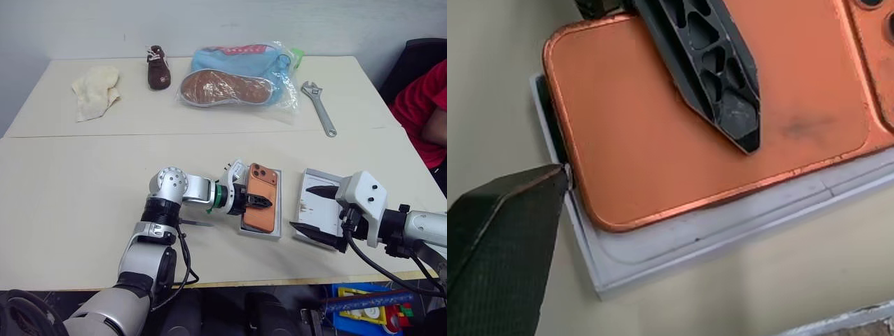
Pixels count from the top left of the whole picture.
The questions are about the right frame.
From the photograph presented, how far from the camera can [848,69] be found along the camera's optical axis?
0.192 m

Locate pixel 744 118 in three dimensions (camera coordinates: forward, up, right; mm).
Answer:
(169, 17, 25)

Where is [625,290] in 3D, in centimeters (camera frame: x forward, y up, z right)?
(19.9, -4.7, -1.7)

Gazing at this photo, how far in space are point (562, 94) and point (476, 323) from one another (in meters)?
0.113

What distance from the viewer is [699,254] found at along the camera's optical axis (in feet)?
0.654

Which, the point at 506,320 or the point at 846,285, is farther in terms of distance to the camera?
the point at 846,285

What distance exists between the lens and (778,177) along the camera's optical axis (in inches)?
7.17

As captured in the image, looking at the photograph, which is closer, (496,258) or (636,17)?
(496,258)

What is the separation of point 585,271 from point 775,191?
0.081m

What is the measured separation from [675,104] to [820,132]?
5.7 cm

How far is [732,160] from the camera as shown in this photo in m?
0.178

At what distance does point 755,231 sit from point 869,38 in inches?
3.50

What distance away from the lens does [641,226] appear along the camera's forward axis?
17.4 centimetres

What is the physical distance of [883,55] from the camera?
0.639ft

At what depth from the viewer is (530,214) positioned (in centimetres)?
8.4

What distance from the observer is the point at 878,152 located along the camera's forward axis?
195mm

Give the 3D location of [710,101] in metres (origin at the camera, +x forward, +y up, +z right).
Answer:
(0.165, 0.022, 0.013)

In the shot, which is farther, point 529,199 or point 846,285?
point 846,285

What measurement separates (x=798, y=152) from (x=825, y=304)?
0.059m

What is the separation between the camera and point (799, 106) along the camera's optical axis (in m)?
0.185
